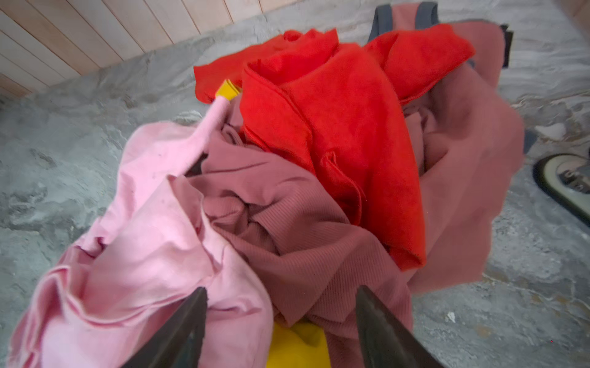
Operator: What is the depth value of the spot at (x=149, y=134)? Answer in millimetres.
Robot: That's 243 millimetres.
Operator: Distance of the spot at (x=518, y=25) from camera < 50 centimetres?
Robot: yes
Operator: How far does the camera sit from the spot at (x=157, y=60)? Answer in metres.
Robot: The spot at (x=157, y=60) sits about 0.421 metres away.
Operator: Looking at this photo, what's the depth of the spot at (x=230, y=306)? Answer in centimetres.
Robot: It's roughly 12.4 centimetres from the lens.
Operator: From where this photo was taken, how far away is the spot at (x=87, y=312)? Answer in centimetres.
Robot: Looks like 10.1 centimetres.
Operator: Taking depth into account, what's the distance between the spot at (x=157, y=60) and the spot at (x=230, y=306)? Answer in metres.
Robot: Best guess: 0.477 metres.
